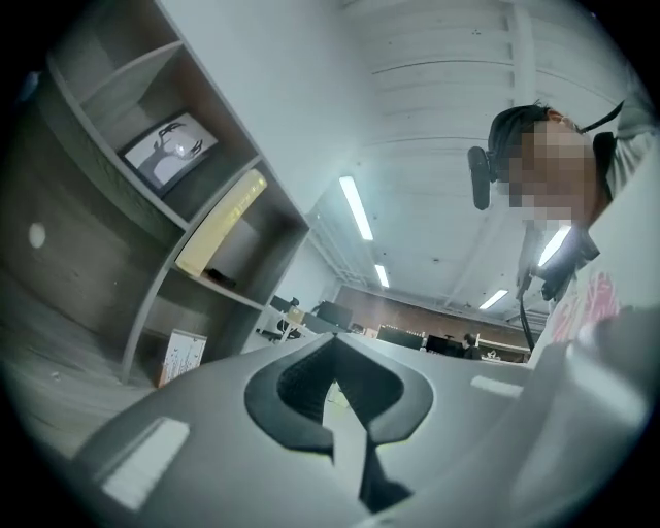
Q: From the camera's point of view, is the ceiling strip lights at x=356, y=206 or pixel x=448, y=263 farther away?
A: pixel x=448, y=263
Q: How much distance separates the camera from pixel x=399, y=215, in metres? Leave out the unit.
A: 2.322
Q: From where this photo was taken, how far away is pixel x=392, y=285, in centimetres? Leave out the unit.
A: 473.8
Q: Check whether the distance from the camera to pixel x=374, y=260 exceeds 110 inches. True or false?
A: True
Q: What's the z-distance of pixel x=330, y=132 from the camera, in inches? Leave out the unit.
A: 25.4
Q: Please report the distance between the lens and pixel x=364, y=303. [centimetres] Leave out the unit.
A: 509.8
